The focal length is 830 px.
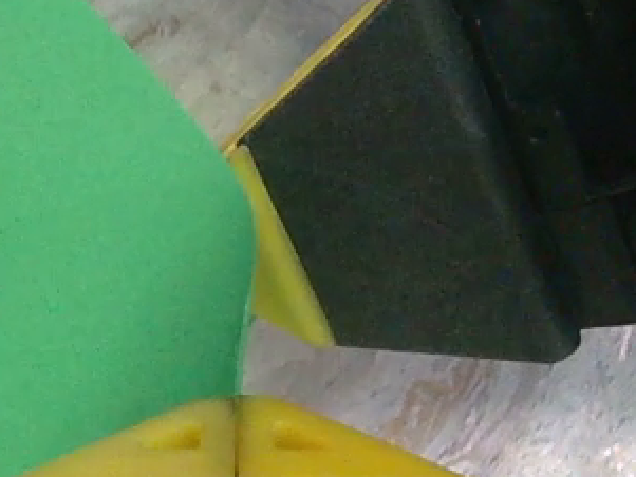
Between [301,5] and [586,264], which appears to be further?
[301,5]

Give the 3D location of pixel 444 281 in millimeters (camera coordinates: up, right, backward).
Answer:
(-6, 18, -124)

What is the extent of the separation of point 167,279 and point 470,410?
0.293 ft

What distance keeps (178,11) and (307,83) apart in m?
0.056

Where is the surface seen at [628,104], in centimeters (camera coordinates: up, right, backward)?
(1.8, 4.2, -11.6)

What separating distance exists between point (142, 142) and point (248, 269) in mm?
31

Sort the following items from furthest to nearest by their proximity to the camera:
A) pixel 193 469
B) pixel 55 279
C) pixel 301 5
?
pixel 301 5 > pixel 55 279 > pixel 193 469

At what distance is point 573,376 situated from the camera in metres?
0.231

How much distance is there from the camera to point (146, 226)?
151mm

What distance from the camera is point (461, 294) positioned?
124 millimetres

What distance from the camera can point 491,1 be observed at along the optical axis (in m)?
0.113

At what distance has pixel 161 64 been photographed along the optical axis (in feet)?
0.517

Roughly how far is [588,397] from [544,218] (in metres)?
0.126

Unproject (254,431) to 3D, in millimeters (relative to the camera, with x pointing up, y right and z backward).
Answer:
(-18, -6, -83)

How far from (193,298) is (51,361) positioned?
2.8 centimetres

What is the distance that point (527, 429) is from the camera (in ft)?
0.719

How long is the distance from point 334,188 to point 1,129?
59 millimetres

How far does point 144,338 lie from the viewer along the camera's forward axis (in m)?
0.152

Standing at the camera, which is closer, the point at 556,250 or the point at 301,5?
the point at 556,250

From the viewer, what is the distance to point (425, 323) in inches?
5.02

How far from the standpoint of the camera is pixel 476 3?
114mm

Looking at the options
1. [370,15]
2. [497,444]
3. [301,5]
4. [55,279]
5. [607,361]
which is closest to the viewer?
[370,15]

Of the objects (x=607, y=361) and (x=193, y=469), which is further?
(x=607, y=361)
